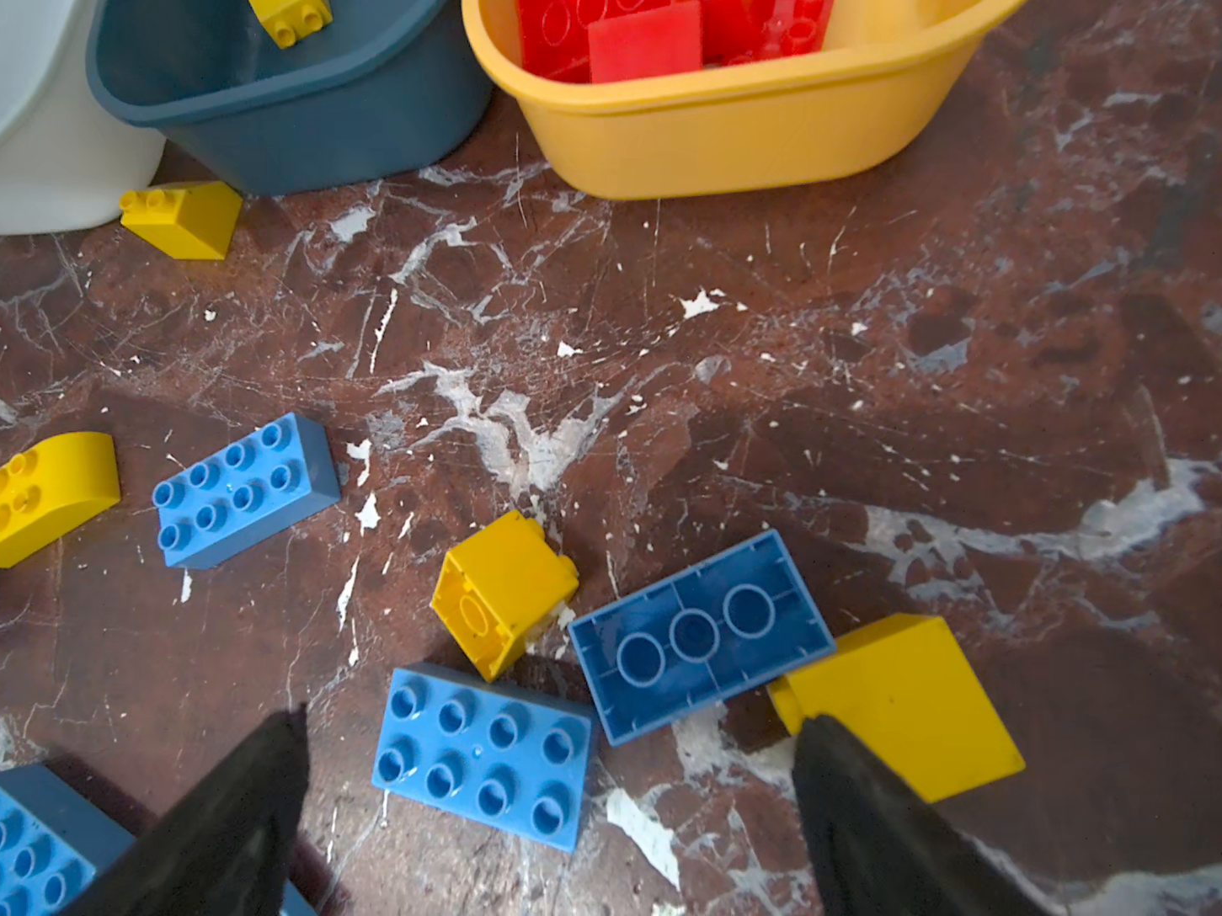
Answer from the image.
Prompt: Would the yellow brick at pixel (897, 686) mostly fit inside a crop of the image's right half?
Response: Yes

Prompt: If you guide a person facing the camera toward the yellow brick at pixel (897, 686) by clock directions, with 12 straight ahead, is it closer to 9 o'clock or 3 o'clock?
Response: 9 o'clock

Prompt: Which direction should the studded blue brick at pixel (252, 489) be pushed, away from the camera or toward the camera, so it ends up the same distance from the lens as the yellow brick at pixel (897, 686)?
Response: Toward the camera

Prompt: If I pad the canvas so the studded blue brick at pixel (252, 489) ends up centred, which side needs no padding, left or right?
Response: Right

Prompt: If a scanner read this picture from top to bottom, which of the yellow brick at pixel (897, 686) or the studded blue brick at pixel (252, 489) would get scanned last?
Response: The yellow brick

Prompt: Leaving out the nearer of the studded blue brick at pixel (252, 489) and the yellow brick at pixel (897, 686) to the camera, is the studded blue brick at pixel (252, 489) the one left?
Response: Yes

